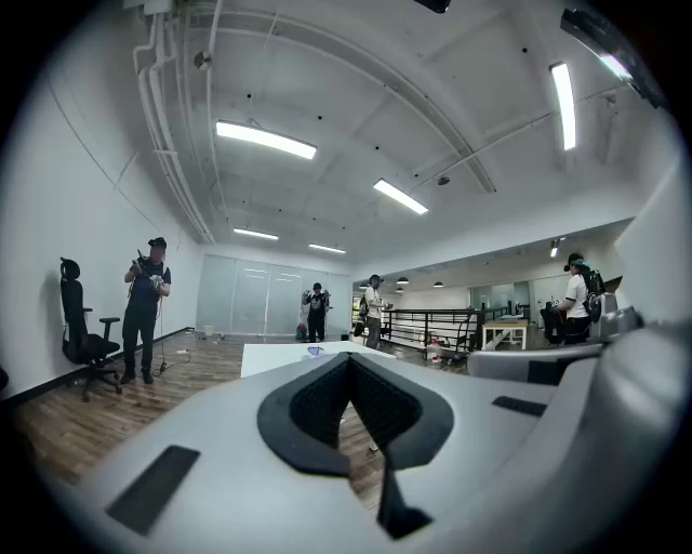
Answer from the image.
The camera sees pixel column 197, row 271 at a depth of 3.835m.
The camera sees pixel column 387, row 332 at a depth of 4.309m.
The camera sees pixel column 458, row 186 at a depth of 2.802m.
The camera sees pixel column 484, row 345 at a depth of 2.324m.
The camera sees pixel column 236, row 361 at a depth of 2.238m.
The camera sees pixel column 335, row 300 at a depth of 6.074m.
